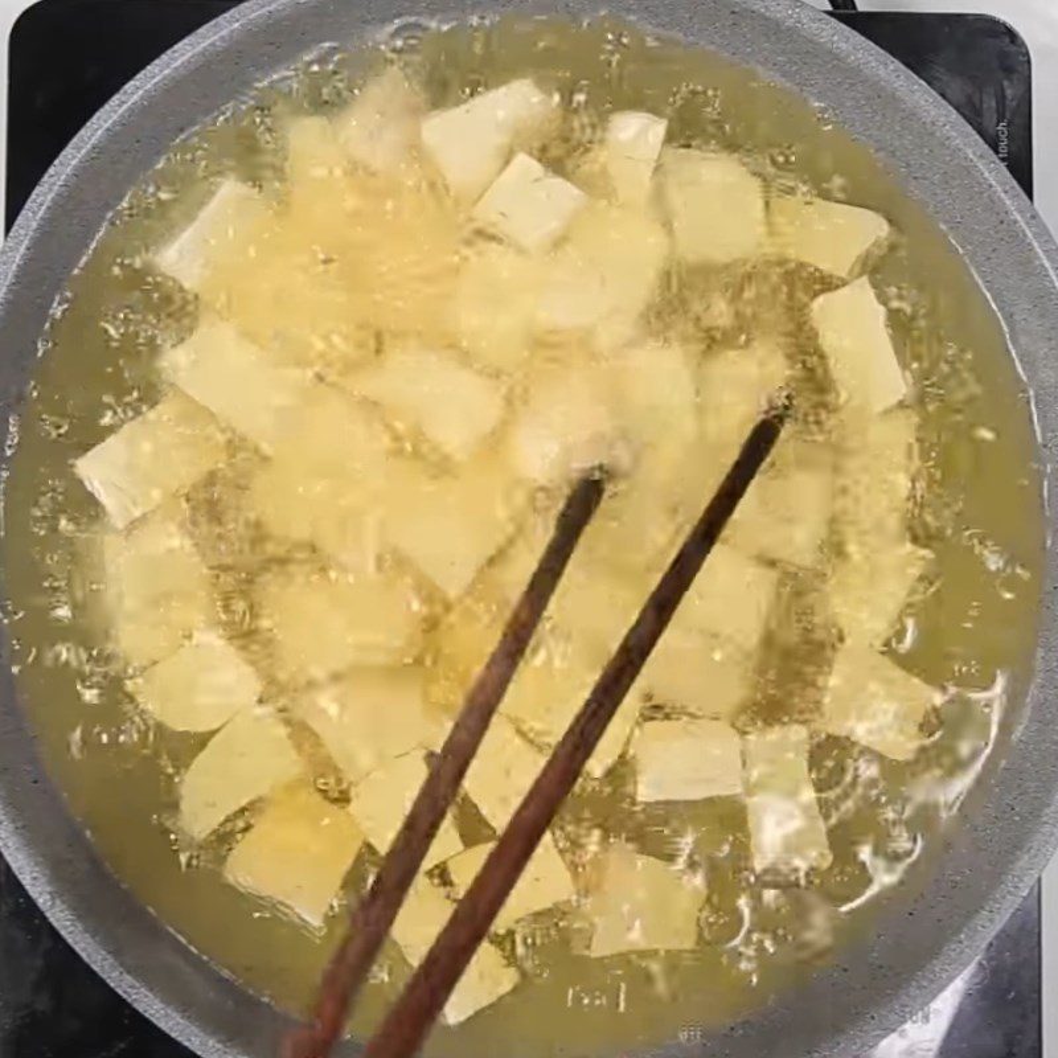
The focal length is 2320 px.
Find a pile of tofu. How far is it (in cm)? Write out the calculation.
Position in the image: (466, 491)
Endpoints: (472, 1013), (519, 81)
Apparent span = √((519 − 472)² + (1013 − 81)²) = 933 px
Real span ≈ 24.0 cm
Distance = focal length × real span / apparent span = 2320 × 24.0 / 933 = 59.7 cm
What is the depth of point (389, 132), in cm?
60.3
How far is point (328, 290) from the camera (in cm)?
59.7
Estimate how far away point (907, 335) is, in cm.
60.8
